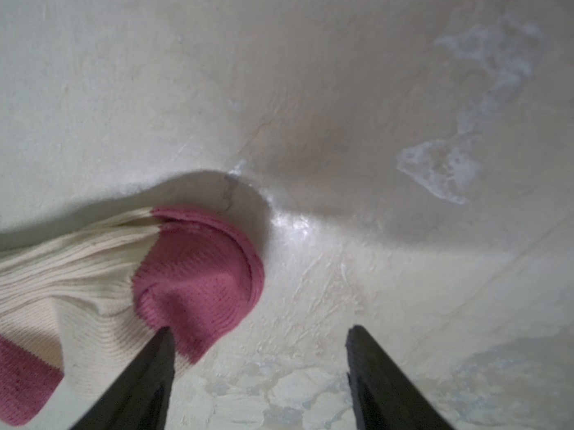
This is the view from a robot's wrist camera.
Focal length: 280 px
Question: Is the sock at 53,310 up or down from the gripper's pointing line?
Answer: down

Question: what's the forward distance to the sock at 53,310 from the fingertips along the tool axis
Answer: 4 centimetres

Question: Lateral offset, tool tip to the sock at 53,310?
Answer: left 11 centimetres

